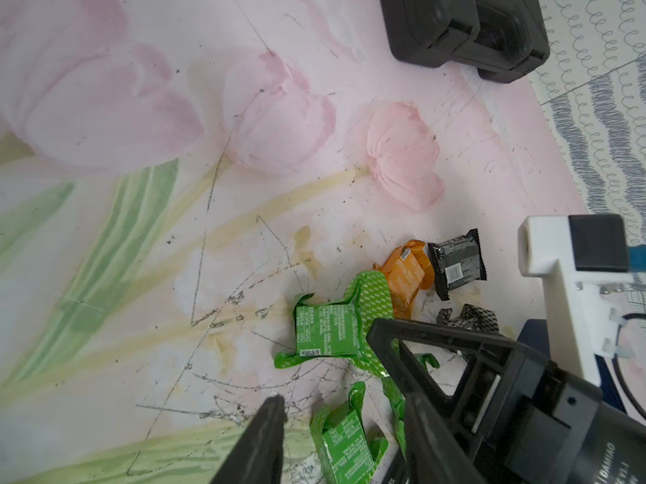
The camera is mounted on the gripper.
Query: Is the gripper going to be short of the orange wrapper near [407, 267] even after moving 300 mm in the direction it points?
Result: nope
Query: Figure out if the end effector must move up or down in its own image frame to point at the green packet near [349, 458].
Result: down
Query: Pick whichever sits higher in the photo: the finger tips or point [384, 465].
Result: the finger tips
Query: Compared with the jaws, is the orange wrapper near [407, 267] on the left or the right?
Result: right
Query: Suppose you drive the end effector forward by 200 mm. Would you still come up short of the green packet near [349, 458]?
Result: nope
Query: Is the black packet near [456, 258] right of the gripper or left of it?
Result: right
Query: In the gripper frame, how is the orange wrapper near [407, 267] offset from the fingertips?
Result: 55 mm to the right, 55 mm down and 167 mm forward
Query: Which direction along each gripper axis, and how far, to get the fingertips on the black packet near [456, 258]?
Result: 114 mm to the right, 70 mm down and 208 mm forward
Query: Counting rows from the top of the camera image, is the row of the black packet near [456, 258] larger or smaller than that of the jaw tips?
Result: smaller
